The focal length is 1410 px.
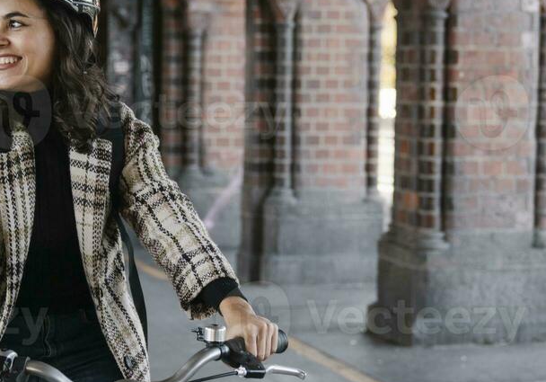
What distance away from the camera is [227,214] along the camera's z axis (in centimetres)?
1372

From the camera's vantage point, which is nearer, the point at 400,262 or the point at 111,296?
the point at 111,296

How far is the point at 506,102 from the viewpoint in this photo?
840cm

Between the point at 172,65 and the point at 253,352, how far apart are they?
12.2m

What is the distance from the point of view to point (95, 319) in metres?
2.76

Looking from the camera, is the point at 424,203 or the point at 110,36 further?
the point at 110,36

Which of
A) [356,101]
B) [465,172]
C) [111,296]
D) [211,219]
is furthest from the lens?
[211,219]

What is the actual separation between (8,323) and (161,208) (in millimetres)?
363

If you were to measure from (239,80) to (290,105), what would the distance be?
3.63 m

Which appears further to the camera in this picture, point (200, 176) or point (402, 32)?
point (200, 176)

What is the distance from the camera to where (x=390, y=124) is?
45.0 meters

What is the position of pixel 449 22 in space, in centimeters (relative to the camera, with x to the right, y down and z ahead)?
(104, -99, 827)

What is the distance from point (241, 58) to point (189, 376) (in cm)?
1209

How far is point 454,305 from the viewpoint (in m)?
8.32

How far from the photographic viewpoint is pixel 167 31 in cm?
1462

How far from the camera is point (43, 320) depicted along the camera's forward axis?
2753 millimetres

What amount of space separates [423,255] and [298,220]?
2.62m

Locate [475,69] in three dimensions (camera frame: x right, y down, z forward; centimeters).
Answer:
(120, -72, 831)

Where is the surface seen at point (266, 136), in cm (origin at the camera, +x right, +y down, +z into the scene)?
(-5, -42, 1092)

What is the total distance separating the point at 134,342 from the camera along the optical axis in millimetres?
2727

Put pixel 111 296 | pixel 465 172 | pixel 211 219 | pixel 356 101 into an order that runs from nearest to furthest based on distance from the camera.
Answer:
pixel 111 296 → pixel 465 172 → pixel 356 101 → pixel 211 219

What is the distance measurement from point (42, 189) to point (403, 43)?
5923 mm

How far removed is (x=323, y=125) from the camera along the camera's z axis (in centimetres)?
1086
